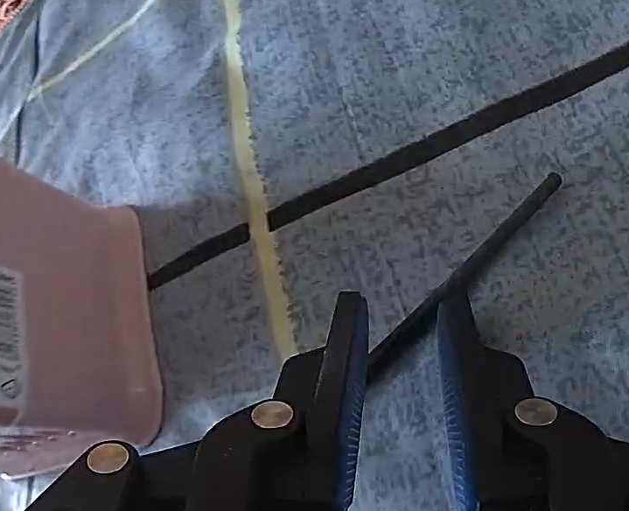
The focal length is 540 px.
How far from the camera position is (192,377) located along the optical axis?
17.4 cm

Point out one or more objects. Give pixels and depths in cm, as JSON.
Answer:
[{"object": "loose black chopstick", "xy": [480, 253], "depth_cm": 13.1}]

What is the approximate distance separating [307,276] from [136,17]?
19.5 centimetres

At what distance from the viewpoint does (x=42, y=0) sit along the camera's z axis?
0.360 m

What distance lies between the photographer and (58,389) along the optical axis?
152mm

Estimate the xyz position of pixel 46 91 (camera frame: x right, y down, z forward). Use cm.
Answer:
(-17.0, -9.4, 29.5)

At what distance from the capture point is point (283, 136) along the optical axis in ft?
0.580

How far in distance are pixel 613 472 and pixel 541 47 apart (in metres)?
0.117

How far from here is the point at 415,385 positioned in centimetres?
13.2

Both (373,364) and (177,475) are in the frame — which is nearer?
(177,475)

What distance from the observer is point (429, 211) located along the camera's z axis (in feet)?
0.464

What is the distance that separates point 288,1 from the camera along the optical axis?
196 millimetres

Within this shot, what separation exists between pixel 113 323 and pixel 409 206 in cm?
11.1

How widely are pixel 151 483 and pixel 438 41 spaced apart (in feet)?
0.465

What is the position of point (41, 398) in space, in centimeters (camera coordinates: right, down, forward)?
(-8.4, 4.6, 14.6)

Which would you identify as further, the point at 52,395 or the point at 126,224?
the point at 126,224

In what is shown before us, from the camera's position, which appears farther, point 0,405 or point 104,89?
point 104,89

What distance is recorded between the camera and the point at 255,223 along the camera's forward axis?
0.174 metres
